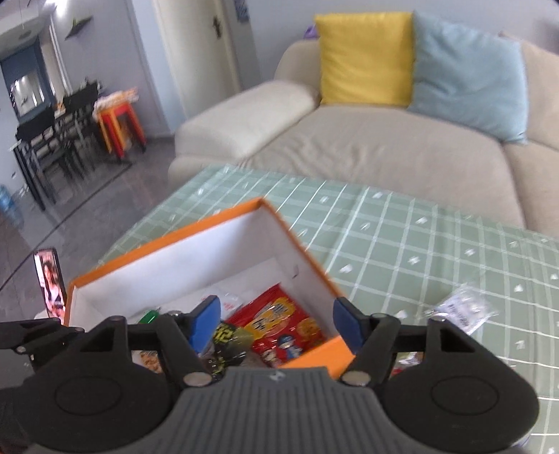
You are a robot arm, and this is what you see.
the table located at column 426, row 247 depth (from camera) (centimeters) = 38
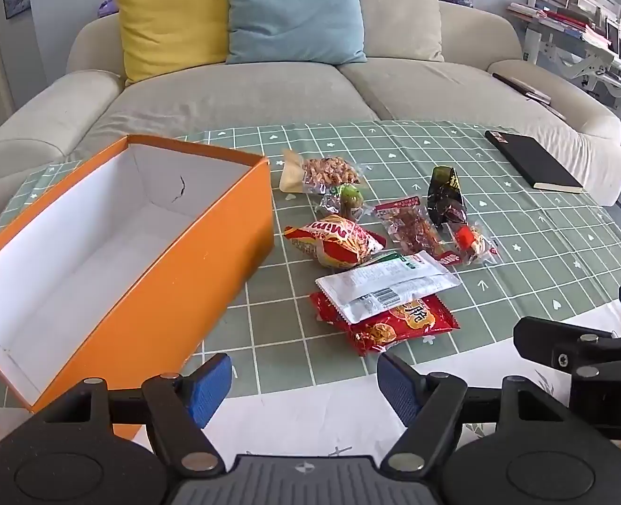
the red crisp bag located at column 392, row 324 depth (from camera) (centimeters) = 30
